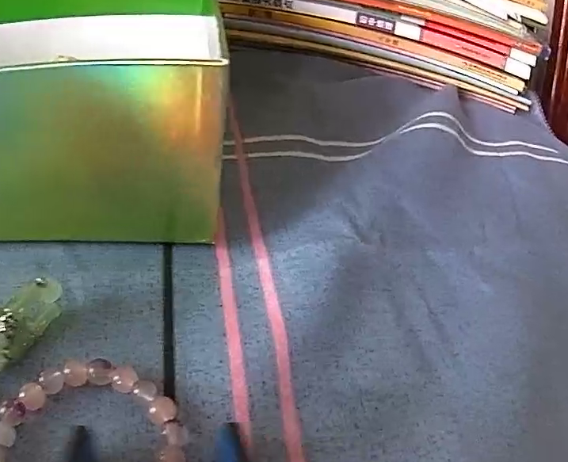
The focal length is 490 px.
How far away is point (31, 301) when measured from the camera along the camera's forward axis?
5.50 inches

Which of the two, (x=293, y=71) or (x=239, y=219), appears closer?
(x=239, y=219)

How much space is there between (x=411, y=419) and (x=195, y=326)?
76mm

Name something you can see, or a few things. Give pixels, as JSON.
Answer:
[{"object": "pink bead bracelet", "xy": [85, 380]}]

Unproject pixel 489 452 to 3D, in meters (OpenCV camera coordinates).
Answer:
(0.070, 0.065, 0.135)

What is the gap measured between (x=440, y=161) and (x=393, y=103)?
6.5 centimetres

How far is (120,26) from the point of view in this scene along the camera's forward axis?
0.301m

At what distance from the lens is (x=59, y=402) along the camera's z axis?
122 mm

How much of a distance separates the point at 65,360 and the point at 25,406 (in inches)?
0.82

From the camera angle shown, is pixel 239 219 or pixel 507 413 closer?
pixel 507 413

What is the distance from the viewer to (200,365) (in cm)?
14.1

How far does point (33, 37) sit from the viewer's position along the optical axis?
0.289 meters

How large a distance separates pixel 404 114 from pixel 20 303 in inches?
9.37

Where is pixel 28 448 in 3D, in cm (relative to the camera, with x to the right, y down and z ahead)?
(-6.8, 5.9, 10.9)

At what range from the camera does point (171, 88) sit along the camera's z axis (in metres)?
0.141

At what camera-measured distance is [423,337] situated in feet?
0.546

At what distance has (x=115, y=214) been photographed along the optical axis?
16.7 cm

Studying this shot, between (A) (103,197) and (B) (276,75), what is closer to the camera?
(A) (103,197)
